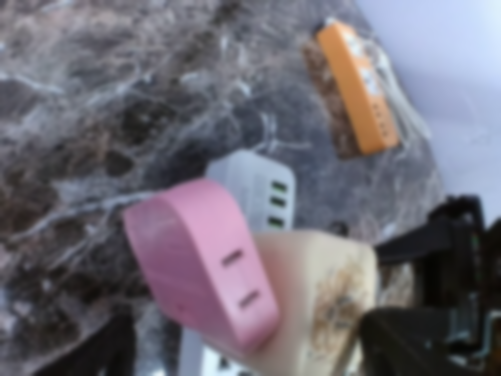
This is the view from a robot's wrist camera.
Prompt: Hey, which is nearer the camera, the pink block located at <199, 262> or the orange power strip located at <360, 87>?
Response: the pink block

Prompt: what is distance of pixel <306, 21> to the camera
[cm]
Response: 27.6 centimeters

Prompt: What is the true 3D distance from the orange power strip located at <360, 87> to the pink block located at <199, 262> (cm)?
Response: 26.6 centimeters

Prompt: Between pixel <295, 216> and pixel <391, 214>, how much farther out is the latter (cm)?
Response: 8.9 centimeters

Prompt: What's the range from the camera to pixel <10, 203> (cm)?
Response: 10.3 centimeters

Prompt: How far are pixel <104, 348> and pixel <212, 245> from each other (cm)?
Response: 5.2 centimeters

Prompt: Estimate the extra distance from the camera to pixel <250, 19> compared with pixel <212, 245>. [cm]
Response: 15.7 centimeters

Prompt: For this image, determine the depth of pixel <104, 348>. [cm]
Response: 6.7 centimeters

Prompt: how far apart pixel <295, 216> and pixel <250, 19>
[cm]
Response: 18.6 centimeters

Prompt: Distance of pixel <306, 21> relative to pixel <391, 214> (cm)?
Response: 25.6 centimeters

